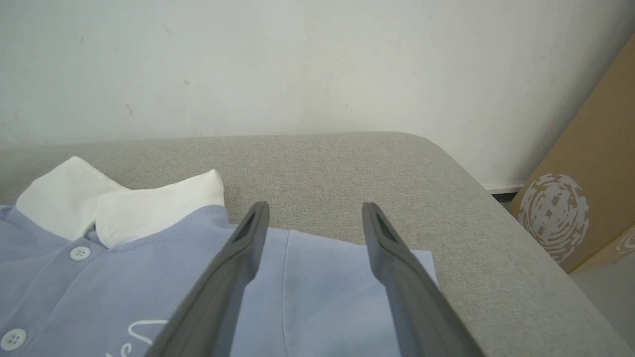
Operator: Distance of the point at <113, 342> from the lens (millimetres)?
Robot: 152 millimetres.
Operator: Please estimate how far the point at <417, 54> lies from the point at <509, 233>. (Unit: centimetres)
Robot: 38.0 centimetres.
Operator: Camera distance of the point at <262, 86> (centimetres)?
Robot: 49.0 centimetres.
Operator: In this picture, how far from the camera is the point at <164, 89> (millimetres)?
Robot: 469 millimetres.
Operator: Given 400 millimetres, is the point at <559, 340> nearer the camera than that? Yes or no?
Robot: Yes.
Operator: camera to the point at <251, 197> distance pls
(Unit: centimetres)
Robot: 26.6 centimetres.
